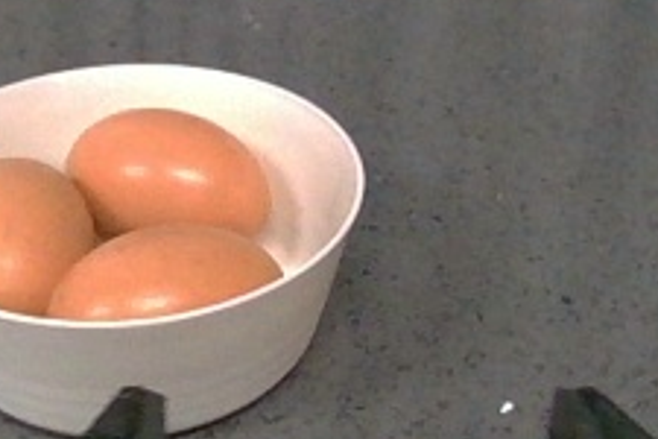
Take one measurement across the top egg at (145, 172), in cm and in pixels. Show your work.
Real span ≈ 5.2 cm
Edges: (68, 172), (264, 172)
Span in pixels = 264 − 68 = 196 px
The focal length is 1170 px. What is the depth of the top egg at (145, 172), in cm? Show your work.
Distance = focal length × real span ÷ span in pixels = 1170 × 5.2 ÷ 196 = 31.0 cm
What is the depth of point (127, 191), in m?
0.302
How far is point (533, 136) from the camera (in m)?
0.393
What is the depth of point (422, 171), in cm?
37.5
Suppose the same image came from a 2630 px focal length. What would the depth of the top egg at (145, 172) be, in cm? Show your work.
Distance = focal length × real span ÷ span in pixels = 2630 × 5.2 ÷ 196 = 69.8 cm
